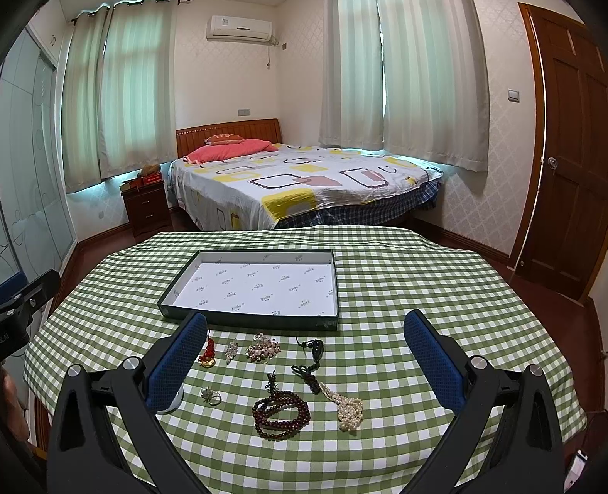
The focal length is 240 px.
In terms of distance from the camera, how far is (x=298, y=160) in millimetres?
1638

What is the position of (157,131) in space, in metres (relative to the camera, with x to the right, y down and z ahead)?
(-1.576, -1.233, 1.965)

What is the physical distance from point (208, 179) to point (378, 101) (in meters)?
1.533

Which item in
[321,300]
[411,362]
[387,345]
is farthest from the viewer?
[321,300]

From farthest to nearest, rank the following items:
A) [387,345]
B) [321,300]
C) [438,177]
[438,177], [321,300], [387,345]

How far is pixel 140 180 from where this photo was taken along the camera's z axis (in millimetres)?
1871

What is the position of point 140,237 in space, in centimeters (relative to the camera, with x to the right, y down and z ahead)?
(-161.9, -9.0, 194.9)

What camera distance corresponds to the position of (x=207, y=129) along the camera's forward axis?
2363mm

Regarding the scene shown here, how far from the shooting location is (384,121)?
1.757 meters

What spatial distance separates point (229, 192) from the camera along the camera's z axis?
978mm

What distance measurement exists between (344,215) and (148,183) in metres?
1.970

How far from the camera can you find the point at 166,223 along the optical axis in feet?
7.046

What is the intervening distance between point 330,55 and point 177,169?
74.26 inches

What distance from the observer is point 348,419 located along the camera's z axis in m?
0.222

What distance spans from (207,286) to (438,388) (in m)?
0.491

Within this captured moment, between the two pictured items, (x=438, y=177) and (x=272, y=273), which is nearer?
(x=272, y=273)

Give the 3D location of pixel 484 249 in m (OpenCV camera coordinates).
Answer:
(1.385, 0.019, 1.439)

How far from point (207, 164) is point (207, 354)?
1934mm

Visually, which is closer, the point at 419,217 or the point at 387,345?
the point at 387,345

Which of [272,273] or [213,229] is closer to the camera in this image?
[272,273]

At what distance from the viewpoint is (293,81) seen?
245.3cm

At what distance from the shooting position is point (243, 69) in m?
2.349

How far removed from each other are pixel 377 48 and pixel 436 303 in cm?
210.5
